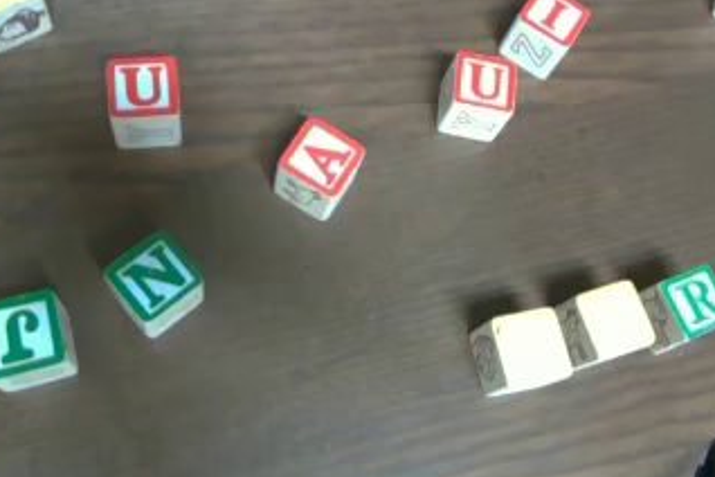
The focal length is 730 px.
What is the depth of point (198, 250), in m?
0.326
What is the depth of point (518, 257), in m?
0.351
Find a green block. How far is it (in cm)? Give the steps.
Location: (158, 286)
Edges: (124, 308), (189, 259)
Span in pixels = √((189 − 124)² + (308 − 259)²) = 81 px
Physical span ≈ 3.1 cm
Distance from the camera = focal length × physical span ÷ span in pixels = 730 × 3.1 ÷ 81 = 27.9 cm
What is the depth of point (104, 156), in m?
0.334
